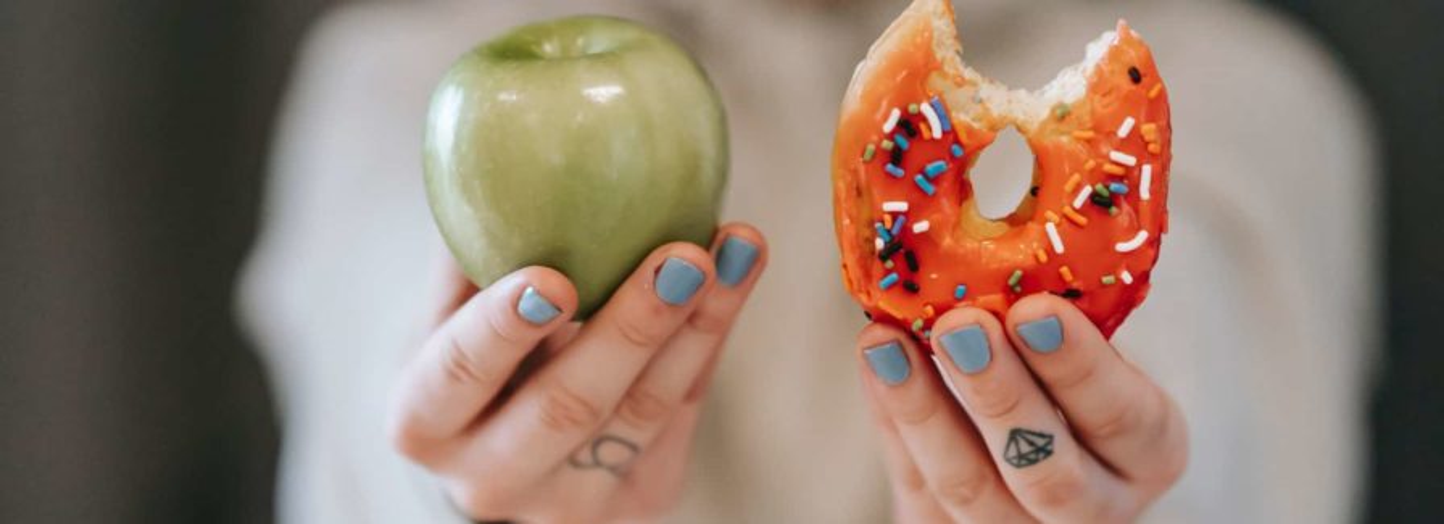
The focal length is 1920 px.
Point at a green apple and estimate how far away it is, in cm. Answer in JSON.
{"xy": [572, 152], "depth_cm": 47.7}
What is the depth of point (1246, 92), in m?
0.623
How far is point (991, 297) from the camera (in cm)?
46.0
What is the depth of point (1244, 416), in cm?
61.9
